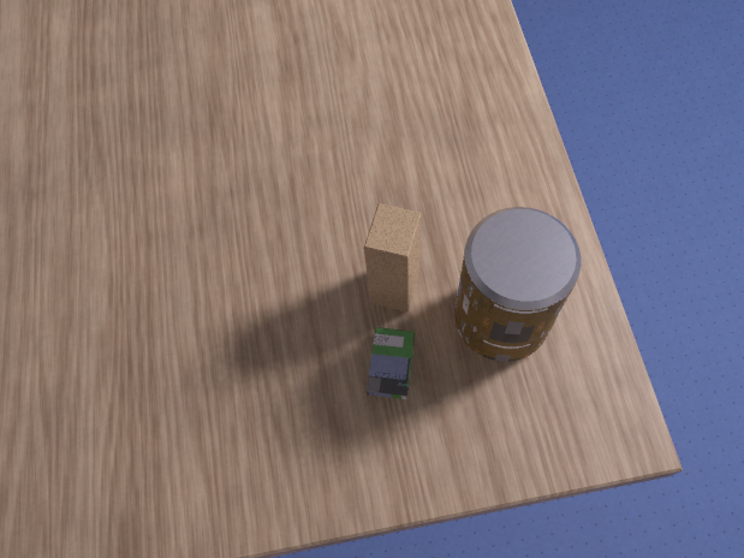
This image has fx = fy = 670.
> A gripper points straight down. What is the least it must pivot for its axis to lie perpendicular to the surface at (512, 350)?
90 deg.
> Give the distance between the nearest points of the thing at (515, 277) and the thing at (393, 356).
3 centimetres.
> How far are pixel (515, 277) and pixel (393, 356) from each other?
13 centimetres.
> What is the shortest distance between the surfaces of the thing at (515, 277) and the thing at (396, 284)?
4 centimetres.
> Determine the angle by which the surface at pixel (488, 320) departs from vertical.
0 deg.
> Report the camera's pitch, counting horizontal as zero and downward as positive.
65 deg.
